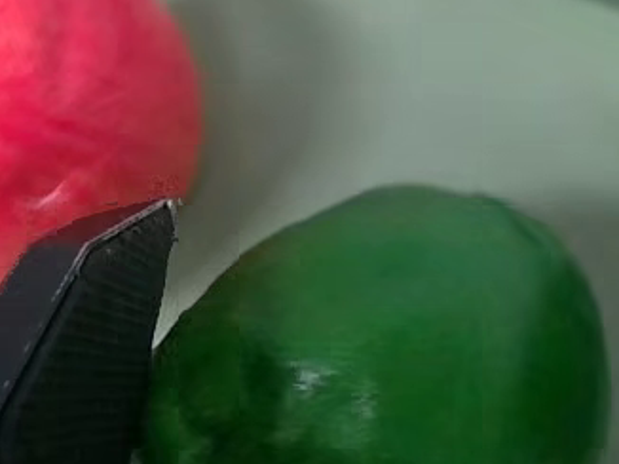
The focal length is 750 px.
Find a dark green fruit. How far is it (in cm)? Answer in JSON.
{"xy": [361, 411], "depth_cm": 7.9}
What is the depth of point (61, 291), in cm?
7.0
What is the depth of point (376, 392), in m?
0.080
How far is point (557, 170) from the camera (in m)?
0.138
